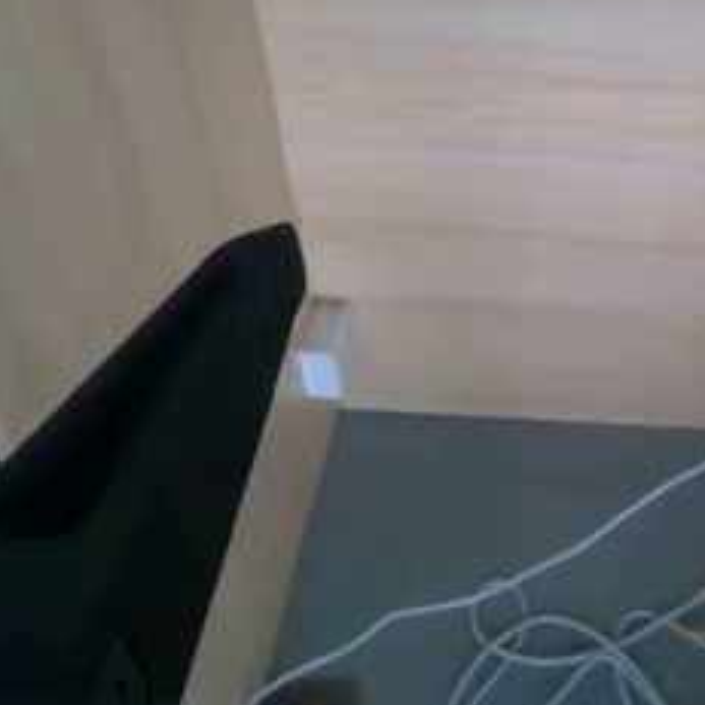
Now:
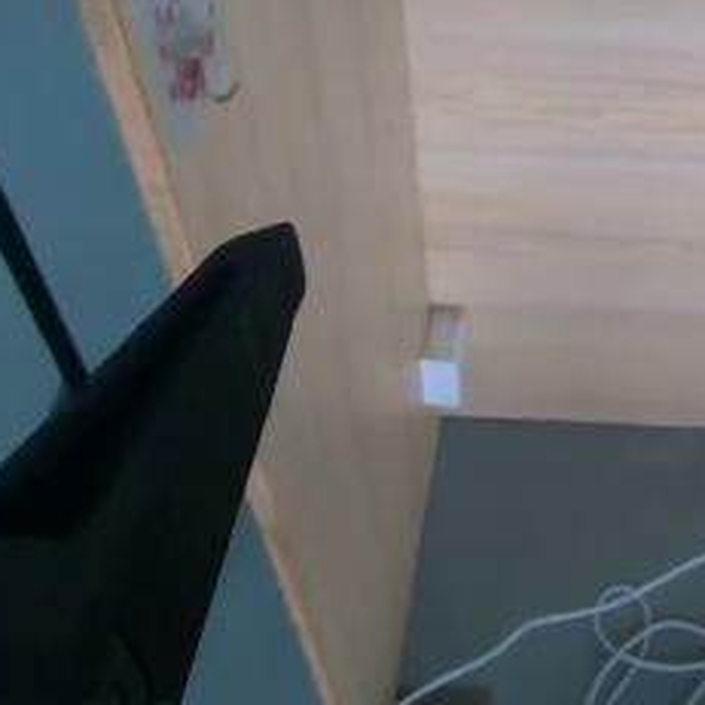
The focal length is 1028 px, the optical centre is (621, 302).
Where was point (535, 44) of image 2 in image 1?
[386, 35]
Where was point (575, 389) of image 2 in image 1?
[467, 382]
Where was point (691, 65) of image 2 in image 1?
[543, 57]
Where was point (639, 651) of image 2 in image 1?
[512, 645]
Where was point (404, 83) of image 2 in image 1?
[256, 74]
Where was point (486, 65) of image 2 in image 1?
[340, 56]
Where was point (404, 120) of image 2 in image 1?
[258, 110]
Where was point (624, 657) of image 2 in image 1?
[495, 651]
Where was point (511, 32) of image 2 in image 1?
[360, 23]
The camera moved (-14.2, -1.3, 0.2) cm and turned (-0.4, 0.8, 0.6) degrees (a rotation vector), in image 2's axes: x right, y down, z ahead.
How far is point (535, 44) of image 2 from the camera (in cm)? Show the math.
Match in image 1: (386, 35)
Lens distortion: small
Corrected for the turn = (386, 35) rotated by (0.4, -0.8, -0.6) degrees = (368, 29)
Shift in x = 368 − 535 = -167 px
Pixels from centre = 368 − 621 = -253 px
Depth = (focal length × move right − pixels from centre × move ahead) ÷ shift = (1028 × (-14.2) − (-253) × 0.2) ÷ (-167) = (-14597.6 − (-50.6)) ÷ (-167) = -14547 ÷ (-167) = 87.1 cm
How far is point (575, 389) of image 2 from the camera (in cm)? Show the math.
Match in image 1: (467, 382)
Lens distortion: small
Corrected for the turn = (467, 382) rotated by (0.4, -0.8, -0.6) degrees = (453, 377)
Shift in x = 453 − 575 = -122 px
Pixels from centre = 453 − 621 = -168 px
Depth = (focal length × move right − pixels from centre × move ahead) ÷ shift = (1028 × (-14.2) − (-168) × 0.2) ÷ (-122) = (-14597.6 − (-33.6)) ÷ (-122) = -14564 ÷ (-122) = 119.4 cm
